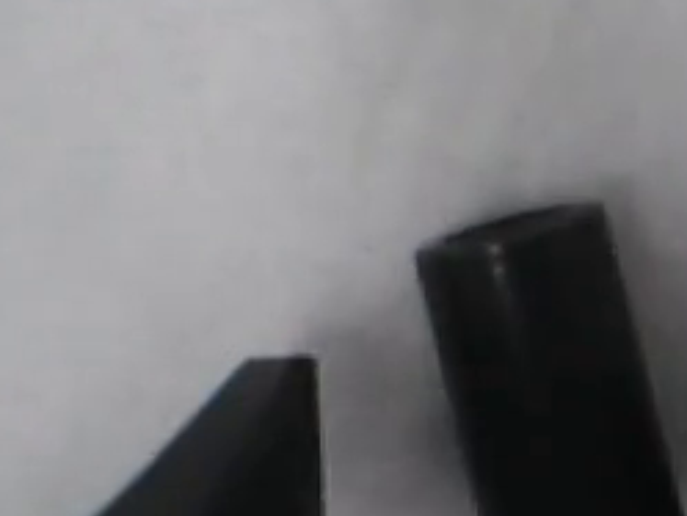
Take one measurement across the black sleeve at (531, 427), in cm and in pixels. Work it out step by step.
Actual size ≈ 1.8 cm
Endpoints: (459, 445), (652, 397)
Apparent size = √((652 − 459)² + (445 − 397)²) = 199 px
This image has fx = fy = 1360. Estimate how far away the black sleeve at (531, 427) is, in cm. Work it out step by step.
Depth = focal length × actual size ÷ apparent size = 1360 × 1.8 ÷ 199 = 12.3 cm
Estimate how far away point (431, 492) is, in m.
0.13
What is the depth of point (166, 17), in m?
0.13
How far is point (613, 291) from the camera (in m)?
0.12
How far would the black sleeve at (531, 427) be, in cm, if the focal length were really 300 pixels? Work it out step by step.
Depth = focal length × actual size ÷ apparent size = 300 × 1.8 ÷ 199 = 2.7 cm
